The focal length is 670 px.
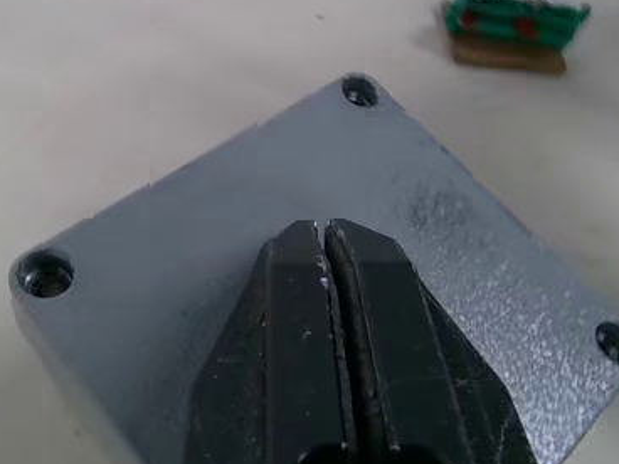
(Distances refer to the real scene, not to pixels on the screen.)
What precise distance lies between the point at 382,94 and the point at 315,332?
77 millimetres

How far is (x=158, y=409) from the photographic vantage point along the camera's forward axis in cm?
9.2

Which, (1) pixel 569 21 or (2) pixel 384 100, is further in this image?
(1) pixel 569 21

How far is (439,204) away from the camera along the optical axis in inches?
4.83

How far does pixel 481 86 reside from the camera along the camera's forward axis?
0.226m

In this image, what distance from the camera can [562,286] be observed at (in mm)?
121

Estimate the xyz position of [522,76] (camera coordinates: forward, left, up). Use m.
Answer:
(0.234, -0.074, 0.055)

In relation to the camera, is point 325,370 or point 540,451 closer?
point 325,370

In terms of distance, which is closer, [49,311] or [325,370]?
[325,370]

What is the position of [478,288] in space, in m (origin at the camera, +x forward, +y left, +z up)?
(0.116, -0.029, -0.009)

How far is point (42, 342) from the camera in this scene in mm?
95

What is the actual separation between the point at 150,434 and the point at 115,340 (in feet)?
0.048

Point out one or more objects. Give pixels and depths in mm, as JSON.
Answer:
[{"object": "lid", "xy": [461, 242], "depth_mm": 120}]

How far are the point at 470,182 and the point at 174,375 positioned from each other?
0.218 ft

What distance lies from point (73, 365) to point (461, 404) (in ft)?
0.182

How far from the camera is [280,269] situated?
0.257 feet

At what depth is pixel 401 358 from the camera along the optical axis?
0.066 m

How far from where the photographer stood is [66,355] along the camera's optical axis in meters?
0.093
